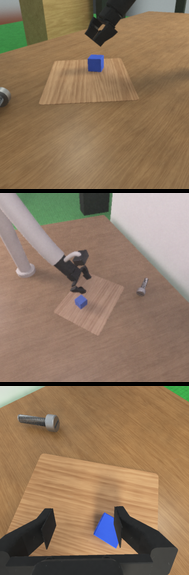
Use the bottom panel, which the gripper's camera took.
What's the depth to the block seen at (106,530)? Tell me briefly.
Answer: About 6.6 in.
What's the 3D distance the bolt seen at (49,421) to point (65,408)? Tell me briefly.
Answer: Roughly 3.8 in.
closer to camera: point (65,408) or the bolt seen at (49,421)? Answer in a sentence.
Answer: That would be the bolt seen at (49,421).
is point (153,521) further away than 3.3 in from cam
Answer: Yes.
